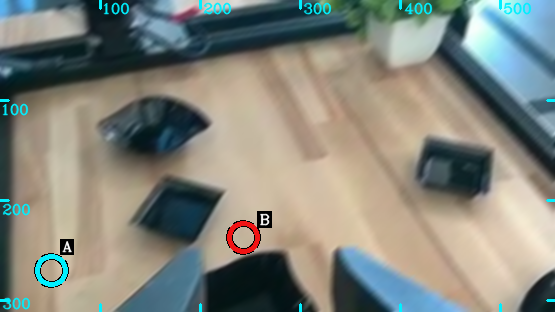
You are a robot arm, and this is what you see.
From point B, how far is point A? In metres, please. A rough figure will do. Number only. 0.16
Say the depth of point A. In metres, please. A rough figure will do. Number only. 0.46
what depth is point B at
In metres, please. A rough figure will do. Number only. 0.48
